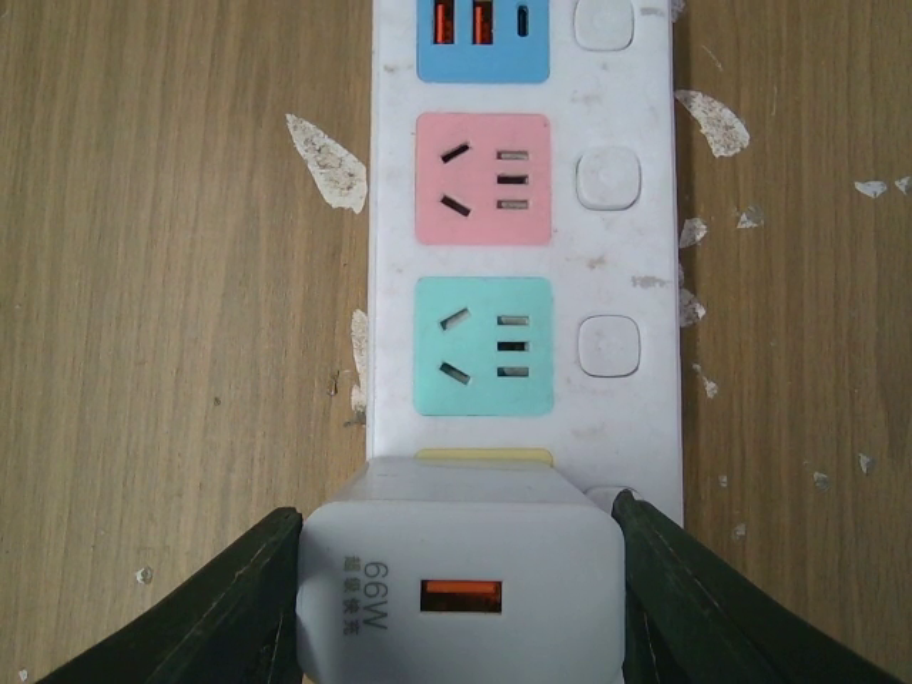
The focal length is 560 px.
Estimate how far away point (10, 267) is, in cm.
16.7
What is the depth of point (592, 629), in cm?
8.3
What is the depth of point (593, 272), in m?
0.138
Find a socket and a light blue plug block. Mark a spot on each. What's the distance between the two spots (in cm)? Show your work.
Socket: pixel (482, 164), depth: about 13.9 cm
Light blue plug block: pixel (482, 328), depth: about 13.7 cm
Offset in the image plane: about 4.1 cm
Depth offset = 13.9 - 13.7 = 0.2 cm
Total distance = sqrt(offset in the image plane^2 + depth offset^2) = sqrt(4.1^2 + 0.2^2) = 4.1 cm
